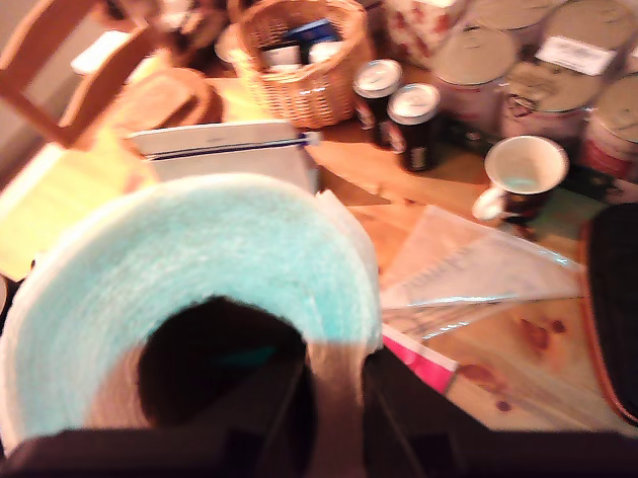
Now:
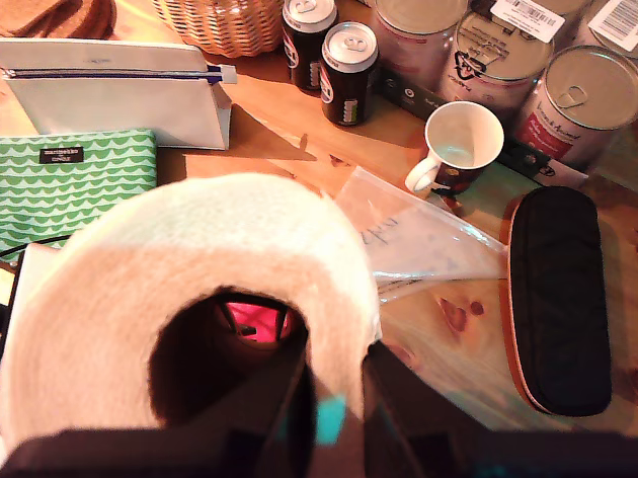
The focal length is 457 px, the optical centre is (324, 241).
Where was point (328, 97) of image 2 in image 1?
[397, 148]
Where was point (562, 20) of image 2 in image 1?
[607, 55]
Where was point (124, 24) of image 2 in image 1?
[231, 114]
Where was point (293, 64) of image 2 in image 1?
[365, 126]
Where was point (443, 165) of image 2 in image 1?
[507, 194]
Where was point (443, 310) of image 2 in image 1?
[523, 330]
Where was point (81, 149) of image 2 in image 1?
hidden
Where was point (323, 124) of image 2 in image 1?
[397, 172]
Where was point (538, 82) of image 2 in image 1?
[589, 110]
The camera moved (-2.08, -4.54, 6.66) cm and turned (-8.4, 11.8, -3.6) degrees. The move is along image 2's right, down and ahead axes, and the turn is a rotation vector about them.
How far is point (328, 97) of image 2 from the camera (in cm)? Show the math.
Match in image 1: (397, 148)
Lens distortion: small
Without the rotation = (397, 148) rotated by (8.4, -11.8, 3.6) degrees = (311, 79)
Shift in y = 79 − 97 = -18 px
Pixels from centre = 79 − 241 = -162 px
Depth = (focal length × move down − pixels from centre × move ahead) / shift = (457 × (-4.54) − (-162) × 6.66) / (-18) = (-2074.78 − (-1078.92)) / (-18) = -995.86 / (-18) = 55.3 cm
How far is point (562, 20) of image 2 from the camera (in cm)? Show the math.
Match in image 1: (607, 55)
Lens distortion: small
Without the rotation = (607, 55) rotated by (8.4, -11.8, 3.6) degrees = (516, 11)
Shift in x = 516 − 562 = -46 px
Pixels from centre = 516 − 324 = 192 px
Depth = (focal length × move right − pixels from centre × move ahead) / shift = (457 × (-2.08) − 192 × 6.66) / (-46) = (-950.56 − 1278.72) / (-46) = -2229.28 / (-46) = 48.5 cm
